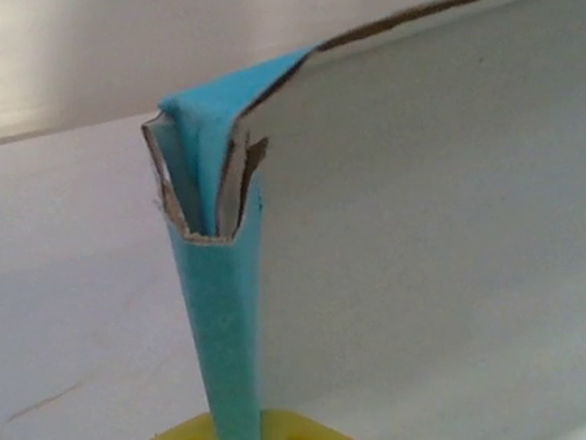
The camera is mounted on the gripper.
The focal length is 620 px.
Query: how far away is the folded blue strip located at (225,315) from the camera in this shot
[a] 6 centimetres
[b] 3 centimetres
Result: a
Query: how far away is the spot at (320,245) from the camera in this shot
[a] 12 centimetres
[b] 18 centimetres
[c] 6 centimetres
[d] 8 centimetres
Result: d
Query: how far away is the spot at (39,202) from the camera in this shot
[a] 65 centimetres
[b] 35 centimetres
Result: b
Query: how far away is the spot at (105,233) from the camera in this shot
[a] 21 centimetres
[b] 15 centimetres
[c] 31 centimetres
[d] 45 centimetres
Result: c
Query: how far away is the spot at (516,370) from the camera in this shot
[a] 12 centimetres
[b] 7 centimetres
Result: a
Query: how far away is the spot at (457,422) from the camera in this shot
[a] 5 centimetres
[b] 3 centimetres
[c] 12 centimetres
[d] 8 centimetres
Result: c
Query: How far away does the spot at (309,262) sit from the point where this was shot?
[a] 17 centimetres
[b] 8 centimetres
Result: b
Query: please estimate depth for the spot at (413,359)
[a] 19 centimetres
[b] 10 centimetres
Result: b
